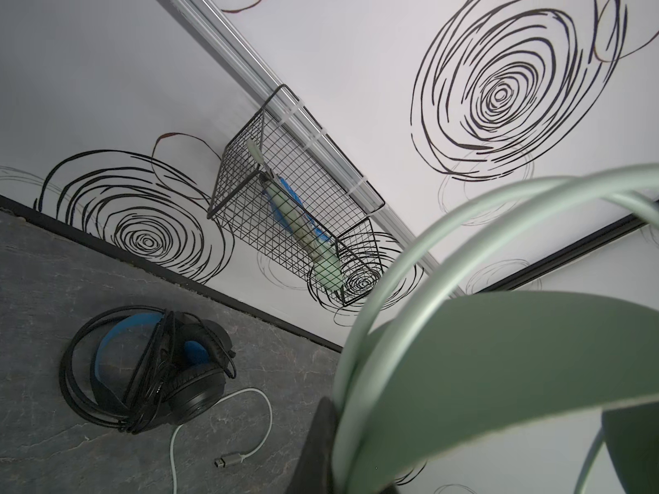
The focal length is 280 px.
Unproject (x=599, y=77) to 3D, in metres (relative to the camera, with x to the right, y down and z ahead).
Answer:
(0.437, -0.256, 0.428)

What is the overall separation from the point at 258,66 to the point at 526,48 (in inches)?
15.17

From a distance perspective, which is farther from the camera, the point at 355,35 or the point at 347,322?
the point at 347,322

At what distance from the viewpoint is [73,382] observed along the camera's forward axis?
1.205ft

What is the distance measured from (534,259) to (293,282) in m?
0.679

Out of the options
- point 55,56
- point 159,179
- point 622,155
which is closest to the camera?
point 55,56

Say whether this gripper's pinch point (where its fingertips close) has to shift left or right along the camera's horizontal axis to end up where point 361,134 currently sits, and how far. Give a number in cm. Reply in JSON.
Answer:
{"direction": "right", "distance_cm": 5.0}

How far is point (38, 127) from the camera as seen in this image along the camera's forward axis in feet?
1.378

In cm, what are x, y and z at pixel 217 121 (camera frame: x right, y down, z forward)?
(-17.3, -18.1, 44.0)

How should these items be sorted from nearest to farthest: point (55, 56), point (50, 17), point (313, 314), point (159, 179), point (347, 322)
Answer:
point (50, 17) < point (55, 56) < point (159, 179) < point (313, 314) < point (347, 322)

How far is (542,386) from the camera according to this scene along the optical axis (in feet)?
0.190

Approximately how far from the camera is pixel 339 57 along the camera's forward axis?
0.387m

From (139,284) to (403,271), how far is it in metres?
0.590

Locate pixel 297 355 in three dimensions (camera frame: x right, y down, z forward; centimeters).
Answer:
(-8.4, 27.9, 75.6)

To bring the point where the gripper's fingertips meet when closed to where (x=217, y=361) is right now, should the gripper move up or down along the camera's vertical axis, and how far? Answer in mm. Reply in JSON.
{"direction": "down", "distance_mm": 131}

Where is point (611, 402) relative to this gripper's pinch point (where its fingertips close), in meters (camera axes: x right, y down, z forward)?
(0.054, -0.022, -0.040)

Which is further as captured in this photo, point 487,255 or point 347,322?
point 347,322

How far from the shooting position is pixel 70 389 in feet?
1.271

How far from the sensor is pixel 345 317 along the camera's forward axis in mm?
853

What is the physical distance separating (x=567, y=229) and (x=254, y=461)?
34.72 inches

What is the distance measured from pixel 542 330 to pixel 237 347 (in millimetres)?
642

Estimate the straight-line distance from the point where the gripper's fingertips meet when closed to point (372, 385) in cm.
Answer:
3.9

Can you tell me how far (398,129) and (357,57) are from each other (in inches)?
4.87

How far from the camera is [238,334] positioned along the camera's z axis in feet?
2.122

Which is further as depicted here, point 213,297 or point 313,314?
point 313,314

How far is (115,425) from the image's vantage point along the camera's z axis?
15.18 inches

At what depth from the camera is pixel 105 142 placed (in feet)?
1.464
